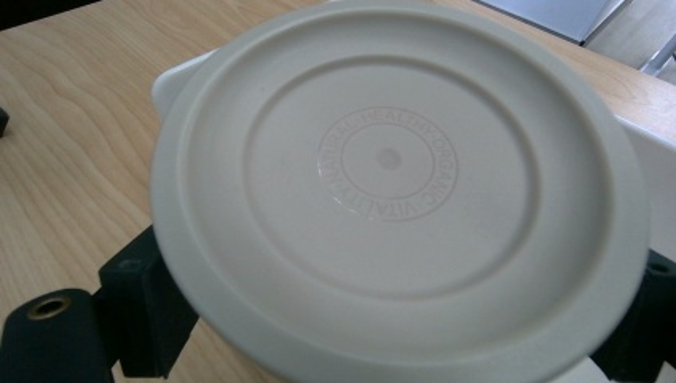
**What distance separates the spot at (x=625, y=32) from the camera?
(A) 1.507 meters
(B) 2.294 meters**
A

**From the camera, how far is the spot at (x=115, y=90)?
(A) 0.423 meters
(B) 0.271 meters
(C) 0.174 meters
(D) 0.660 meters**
B

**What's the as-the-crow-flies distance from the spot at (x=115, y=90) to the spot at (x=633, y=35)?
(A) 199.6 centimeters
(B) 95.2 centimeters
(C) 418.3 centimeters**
A

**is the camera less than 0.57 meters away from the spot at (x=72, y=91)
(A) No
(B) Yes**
B

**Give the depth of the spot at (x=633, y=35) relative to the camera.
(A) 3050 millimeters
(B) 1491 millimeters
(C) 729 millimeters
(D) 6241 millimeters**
B

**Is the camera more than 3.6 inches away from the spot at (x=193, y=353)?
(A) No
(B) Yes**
B

